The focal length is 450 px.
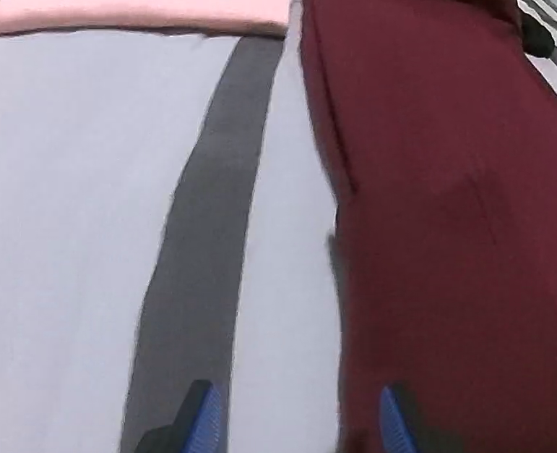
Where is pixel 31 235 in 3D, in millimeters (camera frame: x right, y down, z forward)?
(-126, 2, 202)

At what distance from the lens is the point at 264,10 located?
368mm

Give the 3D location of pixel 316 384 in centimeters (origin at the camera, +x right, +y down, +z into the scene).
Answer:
(1.5, 6.2, 16.7)

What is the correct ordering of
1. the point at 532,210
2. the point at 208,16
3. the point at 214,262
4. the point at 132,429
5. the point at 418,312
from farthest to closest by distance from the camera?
the point at 208,16 > the point at 532,210 > the point at 214,262 > the point at 418,312 > the point at 132,429

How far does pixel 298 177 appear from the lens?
249mm

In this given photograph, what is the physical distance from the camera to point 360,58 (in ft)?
1.097

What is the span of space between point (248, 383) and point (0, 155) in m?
0.212

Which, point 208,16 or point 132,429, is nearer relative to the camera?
point 132,429

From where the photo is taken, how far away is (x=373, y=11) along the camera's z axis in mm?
425

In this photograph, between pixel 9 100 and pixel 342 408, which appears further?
pixel 9 100

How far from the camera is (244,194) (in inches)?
9.25

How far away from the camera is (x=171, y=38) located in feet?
1.172

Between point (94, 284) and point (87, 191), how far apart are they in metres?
0.063

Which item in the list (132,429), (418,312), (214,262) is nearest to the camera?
(132,429)

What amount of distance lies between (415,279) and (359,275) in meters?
0.025

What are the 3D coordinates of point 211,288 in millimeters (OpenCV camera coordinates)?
(-30, 27, 193)

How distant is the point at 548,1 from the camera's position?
0.799m

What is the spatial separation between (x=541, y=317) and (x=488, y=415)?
0.068 m

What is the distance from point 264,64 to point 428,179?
16.7 cm

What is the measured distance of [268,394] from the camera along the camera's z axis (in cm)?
16.2

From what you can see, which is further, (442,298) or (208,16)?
(208,16)

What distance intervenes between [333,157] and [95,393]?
0.178 m

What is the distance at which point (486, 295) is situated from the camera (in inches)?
7.38
